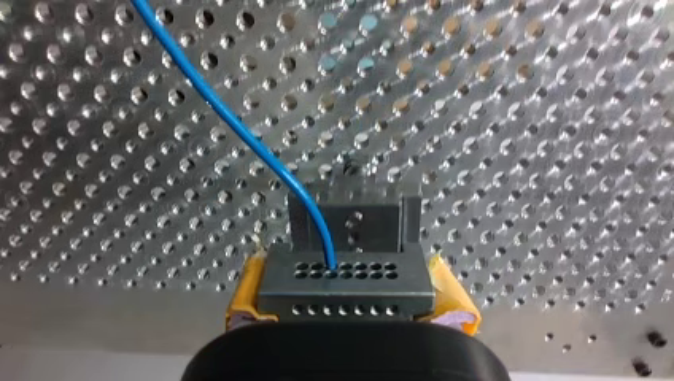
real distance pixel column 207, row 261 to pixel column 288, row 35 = 15.7 cm
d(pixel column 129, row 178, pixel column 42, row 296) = 12.7 cm
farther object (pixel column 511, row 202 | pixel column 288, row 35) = pixel column 511, row 202
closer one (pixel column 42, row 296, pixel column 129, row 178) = pixel column 129, row 178
